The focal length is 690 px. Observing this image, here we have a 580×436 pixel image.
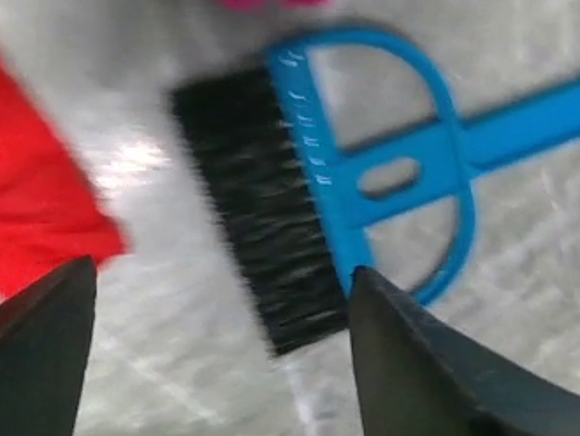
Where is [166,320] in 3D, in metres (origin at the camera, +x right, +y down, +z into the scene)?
(-0.042, 0.035, 0.234)

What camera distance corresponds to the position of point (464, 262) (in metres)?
0.24

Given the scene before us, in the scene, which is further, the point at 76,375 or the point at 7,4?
the point at 7,4

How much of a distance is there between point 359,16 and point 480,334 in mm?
132

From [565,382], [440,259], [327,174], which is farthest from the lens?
[565,382]

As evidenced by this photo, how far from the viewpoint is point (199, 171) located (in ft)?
0.68

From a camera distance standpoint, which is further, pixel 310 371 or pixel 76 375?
pixel 310 371

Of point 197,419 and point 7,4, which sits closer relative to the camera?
point 7,4

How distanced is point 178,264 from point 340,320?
0.06 m

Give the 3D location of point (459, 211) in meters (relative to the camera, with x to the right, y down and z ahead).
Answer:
(0.056, -0.002, 0.233)

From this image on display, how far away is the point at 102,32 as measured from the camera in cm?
18.5

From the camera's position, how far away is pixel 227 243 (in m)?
0.22

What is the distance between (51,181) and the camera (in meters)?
0.20

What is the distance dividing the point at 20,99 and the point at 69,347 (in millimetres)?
91

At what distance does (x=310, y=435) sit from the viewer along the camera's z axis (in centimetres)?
27.2

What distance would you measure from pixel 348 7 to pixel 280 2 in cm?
2.0

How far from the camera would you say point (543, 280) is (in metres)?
0.26

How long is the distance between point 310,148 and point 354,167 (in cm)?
1.6

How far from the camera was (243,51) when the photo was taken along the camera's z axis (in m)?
0.20

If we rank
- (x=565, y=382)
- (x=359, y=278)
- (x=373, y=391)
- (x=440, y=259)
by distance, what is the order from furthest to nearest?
(x=565, y=382)
(x=440, y=259)
(x=359, y=278)
(x=373, y=391)

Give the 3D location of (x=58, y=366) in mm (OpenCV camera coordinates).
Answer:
(-41, 26, 120)

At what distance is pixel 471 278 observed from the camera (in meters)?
0.25

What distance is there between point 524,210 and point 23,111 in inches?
6.51
